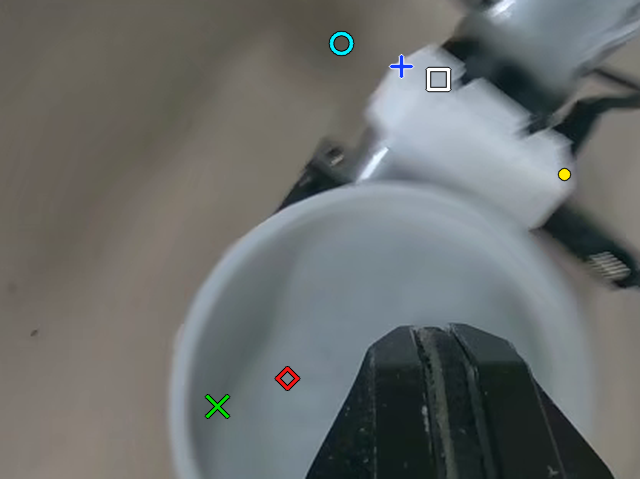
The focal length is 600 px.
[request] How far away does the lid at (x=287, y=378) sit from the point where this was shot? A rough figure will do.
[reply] 11 cm.
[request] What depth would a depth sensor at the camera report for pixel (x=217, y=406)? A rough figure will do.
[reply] 10 cm.
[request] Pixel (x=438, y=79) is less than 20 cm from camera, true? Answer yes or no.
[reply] Yes.
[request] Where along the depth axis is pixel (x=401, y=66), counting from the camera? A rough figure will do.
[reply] 14 cm.
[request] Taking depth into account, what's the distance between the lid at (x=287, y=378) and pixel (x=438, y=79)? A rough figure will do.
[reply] 8 cm.
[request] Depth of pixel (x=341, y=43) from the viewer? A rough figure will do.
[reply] 26 cm.
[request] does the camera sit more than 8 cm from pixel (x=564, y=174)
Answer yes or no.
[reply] Yes.
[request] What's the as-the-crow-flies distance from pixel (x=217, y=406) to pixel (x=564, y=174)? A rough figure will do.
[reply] 9 cm.
